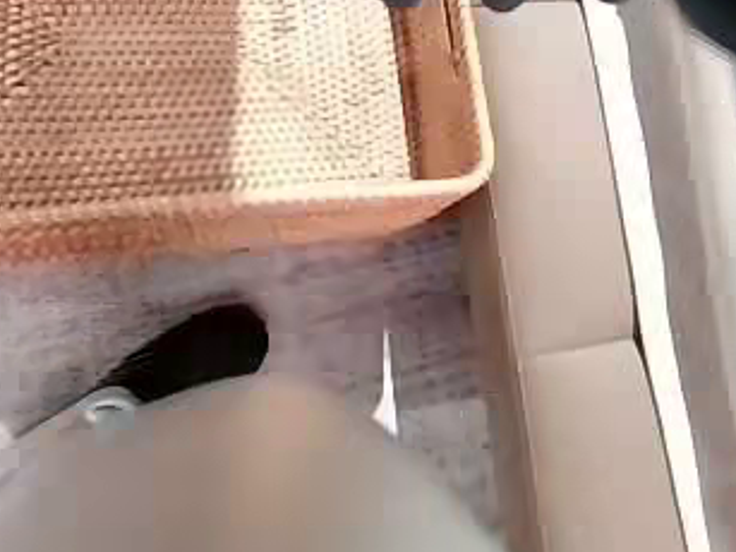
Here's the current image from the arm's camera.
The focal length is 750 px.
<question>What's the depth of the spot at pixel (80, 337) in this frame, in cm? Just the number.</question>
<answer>65</answer>
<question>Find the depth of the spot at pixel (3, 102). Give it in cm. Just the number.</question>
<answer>55</answer>
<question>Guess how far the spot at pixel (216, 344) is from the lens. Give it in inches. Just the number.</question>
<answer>24</answer>
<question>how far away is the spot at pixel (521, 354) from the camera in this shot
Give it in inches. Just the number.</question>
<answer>18</answer>
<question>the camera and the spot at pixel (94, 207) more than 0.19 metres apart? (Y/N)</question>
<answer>Y</answer>
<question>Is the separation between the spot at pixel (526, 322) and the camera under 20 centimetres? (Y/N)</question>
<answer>N</answer>
